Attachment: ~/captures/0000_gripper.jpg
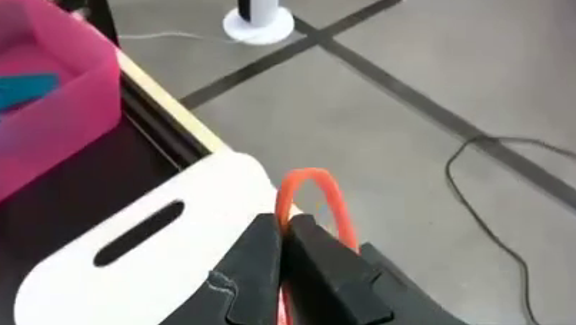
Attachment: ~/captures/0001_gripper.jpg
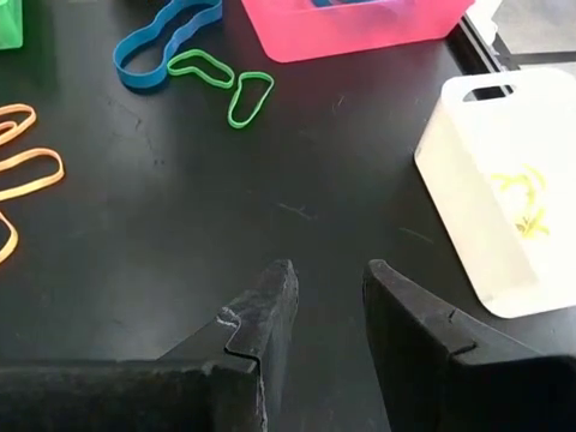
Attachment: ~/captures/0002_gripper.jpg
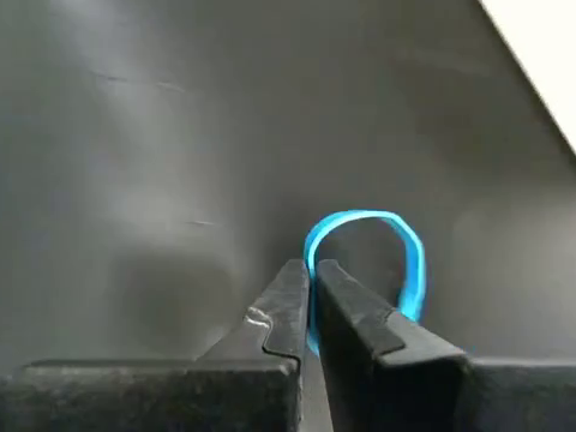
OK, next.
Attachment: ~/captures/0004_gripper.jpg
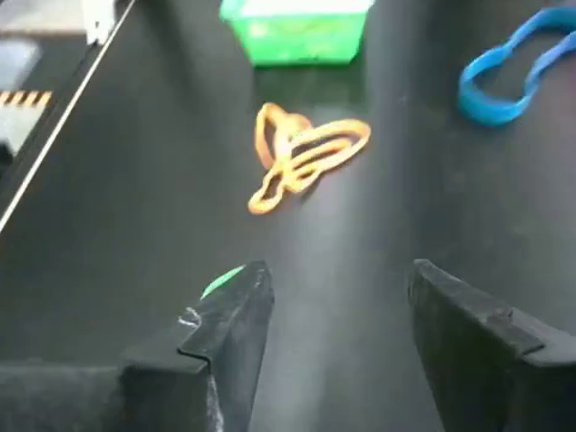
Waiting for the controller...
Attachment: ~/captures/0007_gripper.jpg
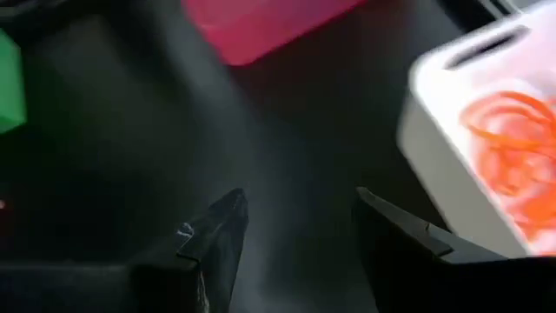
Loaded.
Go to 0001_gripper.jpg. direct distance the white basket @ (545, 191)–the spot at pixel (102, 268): 0.39 m.
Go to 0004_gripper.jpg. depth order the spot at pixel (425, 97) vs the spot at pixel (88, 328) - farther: The spot at pixel (425, 97).
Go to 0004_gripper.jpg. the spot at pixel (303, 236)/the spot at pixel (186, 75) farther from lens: The spot at pixel (186, 75).
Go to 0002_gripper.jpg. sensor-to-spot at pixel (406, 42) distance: 0.15 m.
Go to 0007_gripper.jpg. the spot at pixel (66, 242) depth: 0.26 m.
